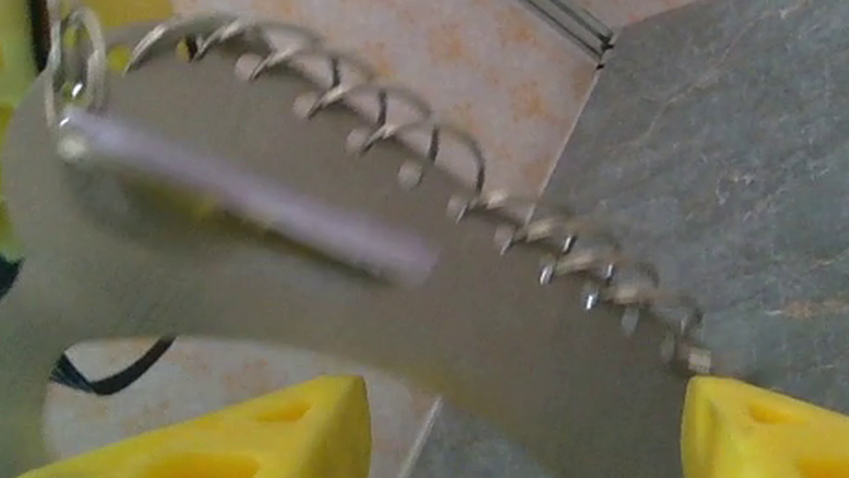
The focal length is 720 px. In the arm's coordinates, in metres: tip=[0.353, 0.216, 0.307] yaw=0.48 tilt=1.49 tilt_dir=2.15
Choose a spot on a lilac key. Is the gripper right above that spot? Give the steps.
Lilac key: pixel (242, 191)
Spot straight below the gripper: below the image
Gap right in the image ≈ -0.009 m
Gap up in the image ≈ 0.018 m
Image right, in the arm's axes = (cos(yaw), sin(yaw)) = (cos(0.48), sin(0.48)) = (0.887, 0.462)
Image up, in the arm's axes = (-sin(yaw), cos(yaw)) = (-0.462, 0.887)
Move = gap right · image right + gap up · image up = -0.009 · (0.887, 0.462) + 0.018 · (-0.462, 0.887) = (-0.016, 0.012) m
New position = tip + move = (0.353, 0.216) + (-0.016, 0.012) = (0.337, 0.228) m
Length of the move = √((-0.016)² + 0.012²) = 0.02000 m
Lined up (within 0.02 m)? 0.02000 ≥ 0.02, so no
